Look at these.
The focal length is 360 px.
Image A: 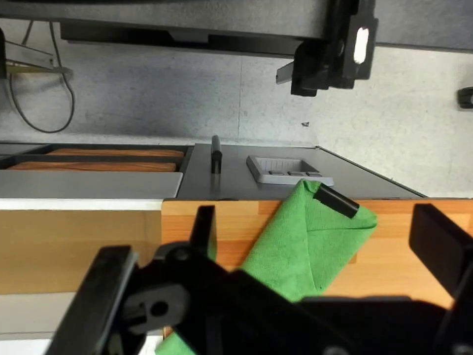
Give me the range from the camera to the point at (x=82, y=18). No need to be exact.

~233 mm

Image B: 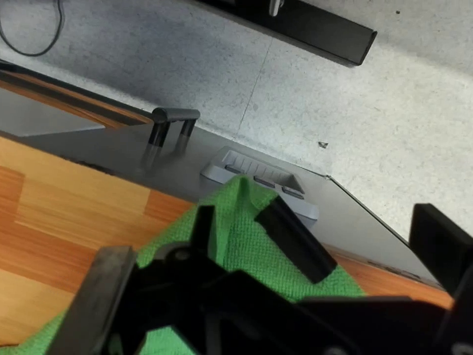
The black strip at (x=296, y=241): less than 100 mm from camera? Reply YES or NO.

NO

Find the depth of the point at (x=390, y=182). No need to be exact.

~773 mm

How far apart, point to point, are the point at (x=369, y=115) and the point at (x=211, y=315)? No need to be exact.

~738 mm

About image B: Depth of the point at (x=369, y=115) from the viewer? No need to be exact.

~752 mm

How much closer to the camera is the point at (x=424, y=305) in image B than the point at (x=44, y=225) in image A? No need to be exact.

388 mm

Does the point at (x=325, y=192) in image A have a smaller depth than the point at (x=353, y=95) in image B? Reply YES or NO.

YES

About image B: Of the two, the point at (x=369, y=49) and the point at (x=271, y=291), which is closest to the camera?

The point at (x=271, y=291)

